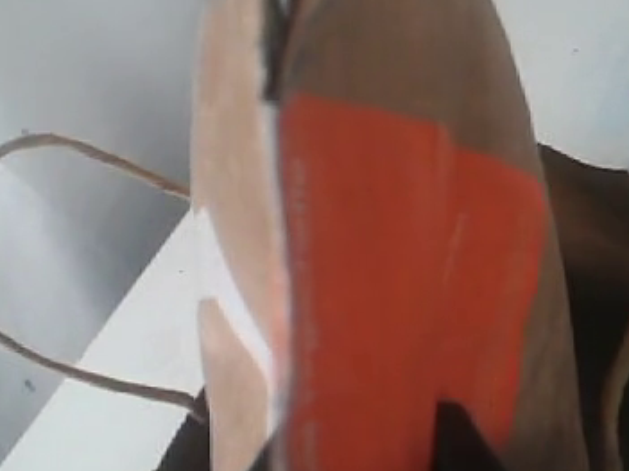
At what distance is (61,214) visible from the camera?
2.292 ft

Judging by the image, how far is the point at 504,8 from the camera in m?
0.71

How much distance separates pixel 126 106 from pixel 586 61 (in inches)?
14.23

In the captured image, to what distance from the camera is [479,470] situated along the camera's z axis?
0.09 m

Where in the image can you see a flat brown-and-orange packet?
(402, 251)

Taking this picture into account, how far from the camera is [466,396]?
0.358ft

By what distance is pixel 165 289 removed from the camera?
660mm

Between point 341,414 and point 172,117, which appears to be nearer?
point 341,414

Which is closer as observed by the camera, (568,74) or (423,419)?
(423,419)

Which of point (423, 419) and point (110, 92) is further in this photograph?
point (110, 92)

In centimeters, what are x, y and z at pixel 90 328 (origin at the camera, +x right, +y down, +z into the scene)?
(-18.8, 7.8, 75.6)

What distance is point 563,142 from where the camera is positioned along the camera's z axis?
61.2 centimetres

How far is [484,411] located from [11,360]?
2.125 ft

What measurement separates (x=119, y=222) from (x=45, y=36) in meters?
0.17

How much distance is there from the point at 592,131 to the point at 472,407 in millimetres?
536

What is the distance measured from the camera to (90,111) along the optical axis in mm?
692

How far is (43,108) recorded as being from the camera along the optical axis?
2.155 feet

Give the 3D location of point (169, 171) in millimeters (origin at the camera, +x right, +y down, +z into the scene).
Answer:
(-126, -56, 775)
